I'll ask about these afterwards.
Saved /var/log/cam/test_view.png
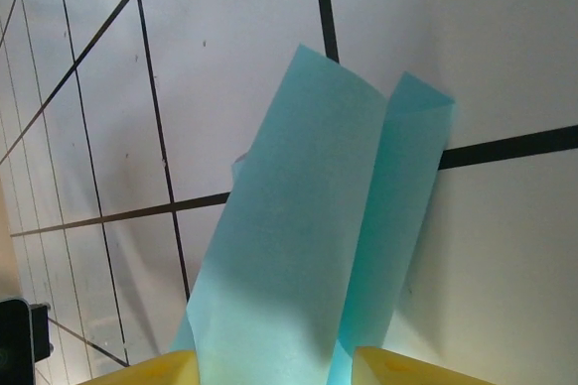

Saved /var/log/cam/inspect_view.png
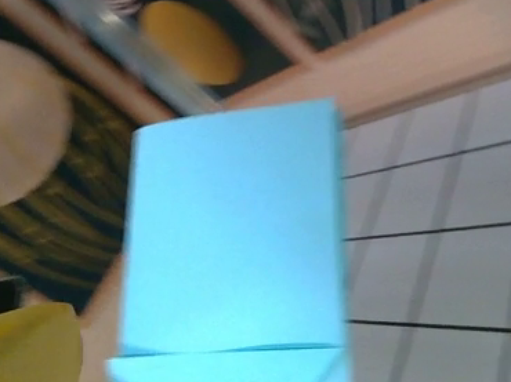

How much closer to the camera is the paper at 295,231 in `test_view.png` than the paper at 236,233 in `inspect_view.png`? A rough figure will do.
131 millimetres
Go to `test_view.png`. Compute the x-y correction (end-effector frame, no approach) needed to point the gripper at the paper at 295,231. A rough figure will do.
Right: 5 millimetres and up: 31 millimetres
